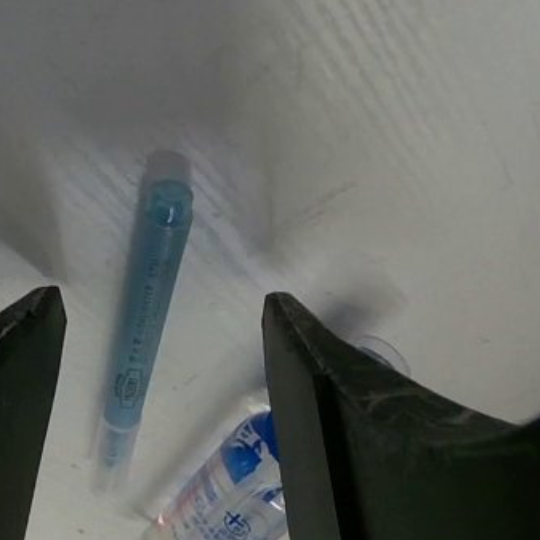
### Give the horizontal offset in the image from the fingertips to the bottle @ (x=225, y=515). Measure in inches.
Looks like 0.7in right.

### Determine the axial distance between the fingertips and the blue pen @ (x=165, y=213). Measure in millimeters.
11mm in the pointing direction.

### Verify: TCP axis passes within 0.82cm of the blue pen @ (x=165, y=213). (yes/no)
no

